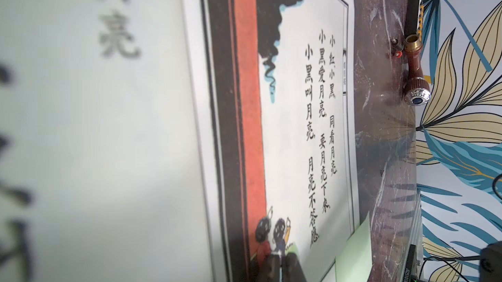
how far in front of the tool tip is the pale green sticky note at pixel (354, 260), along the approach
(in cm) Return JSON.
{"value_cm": 6}
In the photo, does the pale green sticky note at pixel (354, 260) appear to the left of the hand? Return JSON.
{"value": false}
